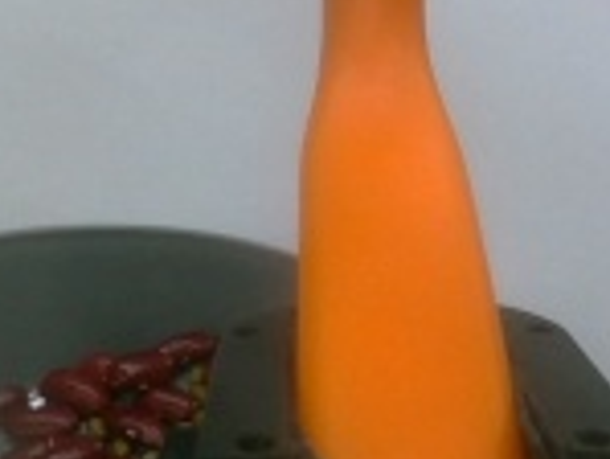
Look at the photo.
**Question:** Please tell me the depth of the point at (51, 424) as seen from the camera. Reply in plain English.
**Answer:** In this image, the depth of the point at (51, 424) is roughly 18.4 cm.

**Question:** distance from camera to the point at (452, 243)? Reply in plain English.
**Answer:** From where the picture was taken, the point at (452, 243) is about 11.1 cm away.

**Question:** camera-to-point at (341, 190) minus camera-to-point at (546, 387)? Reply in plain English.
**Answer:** Seen from the camera, the point at (341, 190) lies further off than the point at (546, 387) by about 3.4 cm.

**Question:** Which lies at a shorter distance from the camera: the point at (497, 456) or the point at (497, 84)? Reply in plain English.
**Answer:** Comparing the point at (497, 456) and the point at (497, 84), the smaller distance from the camera belongs to the point at (497, 456).

